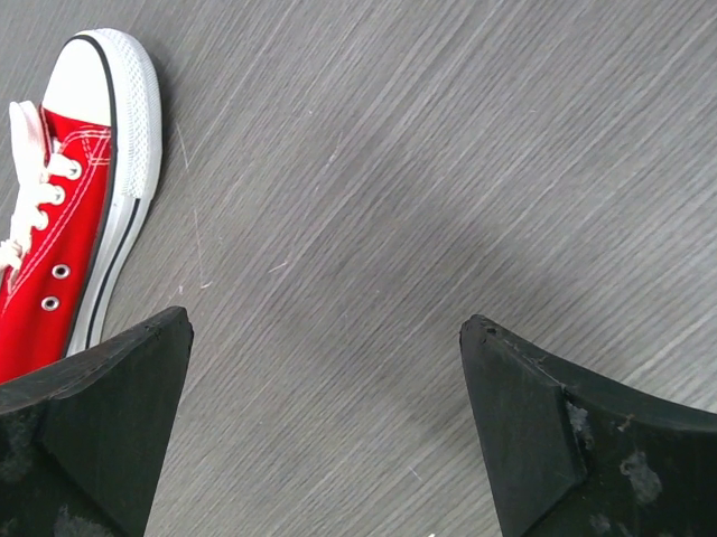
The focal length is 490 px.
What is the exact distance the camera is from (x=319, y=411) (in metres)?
0.231

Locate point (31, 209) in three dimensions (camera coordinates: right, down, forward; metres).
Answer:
(-0.173, -0.031, 0.246)

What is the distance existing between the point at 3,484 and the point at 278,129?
0.684ft

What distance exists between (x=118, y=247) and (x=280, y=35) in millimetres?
147

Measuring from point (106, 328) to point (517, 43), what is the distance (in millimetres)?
273

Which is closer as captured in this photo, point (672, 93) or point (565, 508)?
point (565, 508)

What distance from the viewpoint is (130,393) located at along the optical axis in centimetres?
10.4

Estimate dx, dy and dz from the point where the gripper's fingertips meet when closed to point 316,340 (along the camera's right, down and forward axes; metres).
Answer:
(-0.009, 0.017, 0.084)

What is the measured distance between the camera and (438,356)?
0.209m

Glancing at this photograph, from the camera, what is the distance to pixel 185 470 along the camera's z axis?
0.867ft

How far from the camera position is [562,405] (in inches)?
3.39

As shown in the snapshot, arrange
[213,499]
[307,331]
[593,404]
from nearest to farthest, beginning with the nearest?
[593,404] → [307,331] → [213,499]

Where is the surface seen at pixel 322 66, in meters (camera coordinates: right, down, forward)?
(-0.018, -0.099, 0.236)

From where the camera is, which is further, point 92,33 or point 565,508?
point 92,33

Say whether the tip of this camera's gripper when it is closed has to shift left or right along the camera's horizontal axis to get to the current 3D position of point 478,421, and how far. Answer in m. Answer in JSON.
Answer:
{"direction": "right", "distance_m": 0.044}

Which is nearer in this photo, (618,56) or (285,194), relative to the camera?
(618,56)

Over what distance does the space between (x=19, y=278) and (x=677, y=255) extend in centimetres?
29.9

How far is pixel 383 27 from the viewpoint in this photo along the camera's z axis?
0.224 m

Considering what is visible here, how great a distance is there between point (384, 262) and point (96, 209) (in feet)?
0.513

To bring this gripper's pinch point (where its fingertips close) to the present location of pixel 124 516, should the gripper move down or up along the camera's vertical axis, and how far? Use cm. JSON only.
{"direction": "down", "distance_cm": 3.6}

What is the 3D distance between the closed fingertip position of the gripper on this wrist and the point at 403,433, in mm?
91

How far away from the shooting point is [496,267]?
0.200 meters

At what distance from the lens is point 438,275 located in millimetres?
210

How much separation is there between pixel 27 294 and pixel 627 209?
11.22 inches

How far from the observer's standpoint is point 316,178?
0.774ft

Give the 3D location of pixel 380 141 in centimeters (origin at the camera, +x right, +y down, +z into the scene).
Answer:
(1.0, -5.8, 22.3)

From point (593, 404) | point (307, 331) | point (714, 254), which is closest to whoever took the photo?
point (593, 404)
